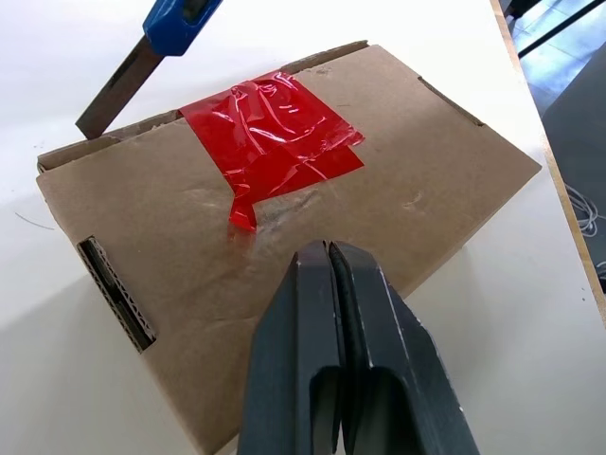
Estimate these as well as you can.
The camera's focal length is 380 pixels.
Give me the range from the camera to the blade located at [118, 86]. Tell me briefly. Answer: Along the camera's viewing axis, the blade located at [118, 86] is 12.3 cm out.
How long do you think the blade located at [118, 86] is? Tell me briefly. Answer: The overall length of the blade located at [118, 86] works out to 3.8 cm.
